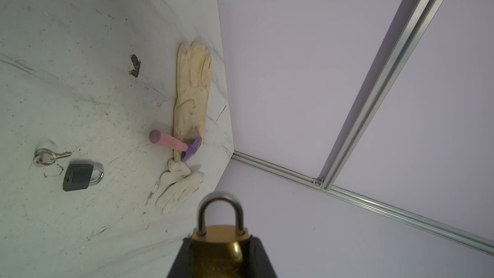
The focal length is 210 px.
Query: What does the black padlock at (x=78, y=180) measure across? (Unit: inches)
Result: 1.3 inches
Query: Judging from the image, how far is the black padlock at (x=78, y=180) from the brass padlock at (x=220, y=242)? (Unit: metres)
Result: 0.264 metres
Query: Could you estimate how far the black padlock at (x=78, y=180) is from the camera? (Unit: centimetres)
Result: 27.0 centimetres
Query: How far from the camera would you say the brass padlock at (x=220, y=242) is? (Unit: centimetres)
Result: 8.5 centimetres
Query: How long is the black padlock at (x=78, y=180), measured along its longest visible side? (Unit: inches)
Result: 2.1 inches
